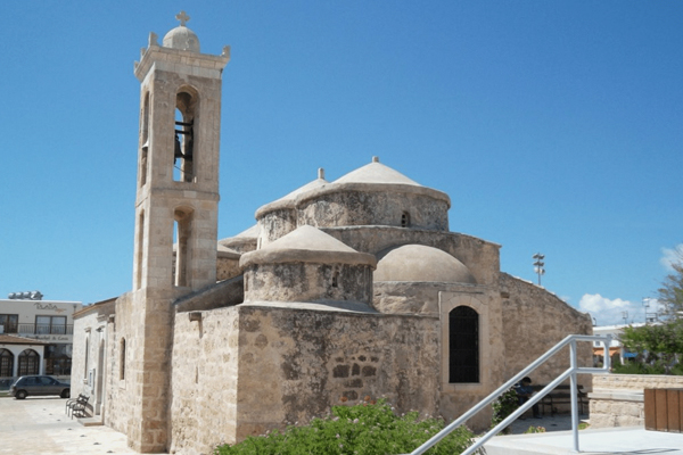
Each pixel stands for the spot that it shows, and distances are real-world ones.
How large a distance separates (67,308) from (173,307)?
97.3ft

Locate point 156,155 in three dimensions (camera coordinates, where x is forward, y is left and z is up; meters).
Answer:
(13.29, 3.58, 1.40)

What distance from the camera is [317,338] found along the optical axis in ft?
32.7

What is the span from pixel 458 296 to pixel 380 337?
8.11 ft

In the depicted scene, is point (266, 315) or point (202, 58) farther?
point (202, 58)

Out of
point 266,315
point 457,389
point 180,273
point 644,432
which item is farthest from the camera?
point 180,273

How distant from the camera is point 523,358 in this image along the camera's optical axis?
603 inches

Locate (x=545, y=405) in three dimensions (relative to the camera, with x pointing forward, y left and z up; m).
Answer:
(15.05, -4.47, -3.90)

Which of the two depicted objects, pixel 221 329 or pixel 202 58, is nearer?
pixel 221 329

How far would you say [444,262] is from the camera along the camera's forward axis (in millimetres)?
12750

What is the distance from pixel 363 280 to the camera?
11.4 m

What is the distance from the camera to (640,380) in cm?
1199

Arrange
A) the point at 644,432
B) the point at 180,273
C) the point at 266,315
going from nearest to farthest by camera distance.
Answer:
the point at 644,432 < the point at 266,315 < the point at 180,273

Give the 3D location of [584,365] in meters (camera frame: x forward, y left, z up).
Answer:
(15.13, -5.35, -3.05)

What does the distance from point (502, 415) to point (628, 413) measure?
4.84 meters

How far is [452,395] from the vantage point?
1212 centimetres

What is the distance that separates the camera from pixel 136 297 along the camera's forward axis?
13398mm

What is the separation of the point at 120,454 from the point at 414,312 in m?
5.67

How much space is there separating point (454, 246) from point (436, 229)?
88 centimetres

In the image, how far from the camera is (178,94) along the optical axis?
14.7 m

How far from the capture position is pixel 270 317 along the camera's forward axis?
32.0 feet

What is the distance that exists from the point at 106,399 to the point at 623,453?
46.2ft

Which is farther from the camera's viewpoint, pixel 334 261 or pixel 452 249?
pixel 452 249
